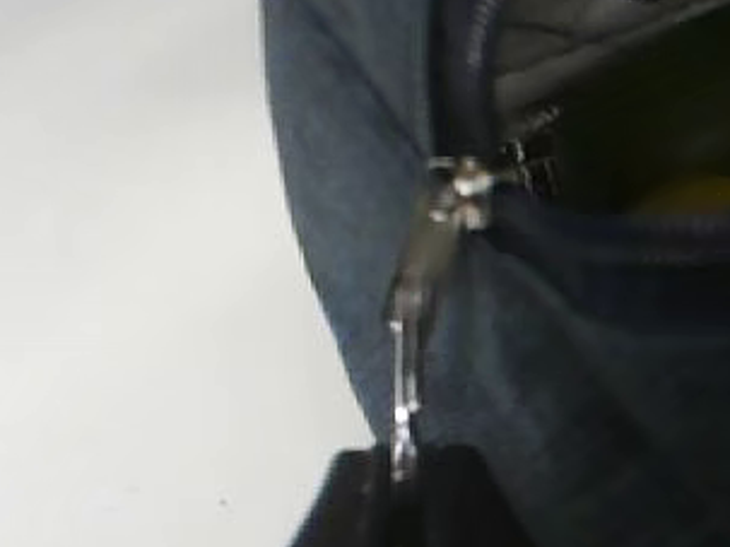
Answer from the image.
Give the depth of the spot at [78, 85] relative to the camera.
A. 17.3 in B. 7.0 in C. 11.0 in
C.
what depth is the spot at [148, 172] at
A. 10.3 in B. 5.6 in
A.
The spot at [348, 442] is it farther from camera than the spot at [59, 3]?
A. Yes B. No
B.
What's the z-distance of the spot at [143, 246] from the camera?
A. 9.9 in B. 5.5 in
A.
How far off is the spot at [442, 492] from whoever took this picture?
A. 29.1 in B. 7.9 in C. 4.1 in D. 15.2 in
C.
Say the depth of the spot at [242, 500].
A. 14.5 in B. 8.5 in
B.
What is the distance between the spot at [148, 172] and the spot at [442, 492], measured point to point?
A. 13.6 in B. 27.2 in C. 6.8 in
C.
